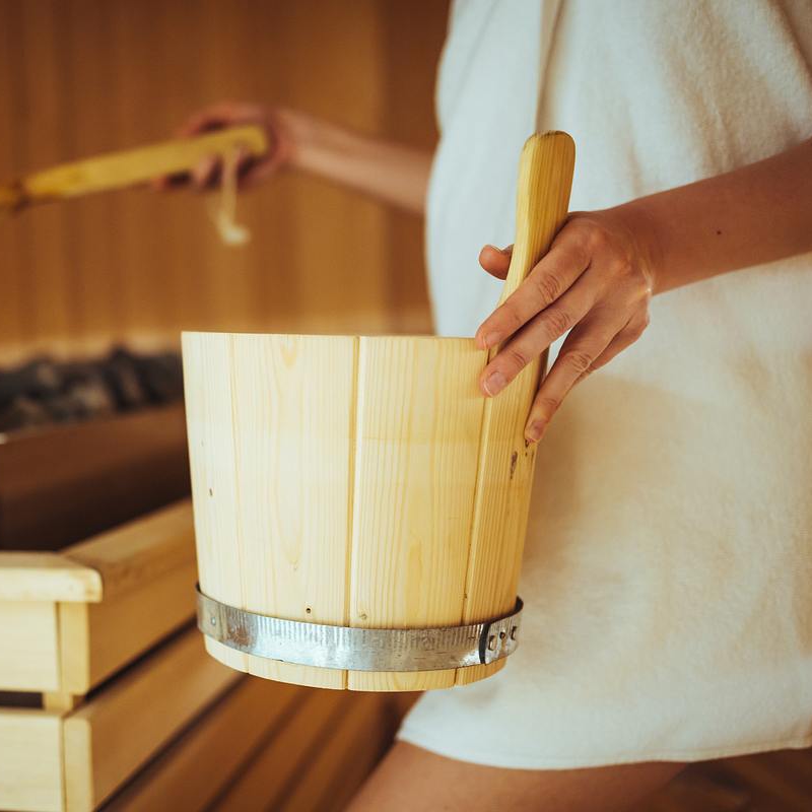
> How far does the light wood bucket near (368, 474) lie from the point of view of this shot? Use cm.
Somewhere near 85.2 cm.
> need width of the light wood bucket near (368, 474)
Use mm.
About 248 mm, judging by the image.
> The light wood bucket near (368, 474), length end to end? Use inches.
Best guess, 15.4 in.
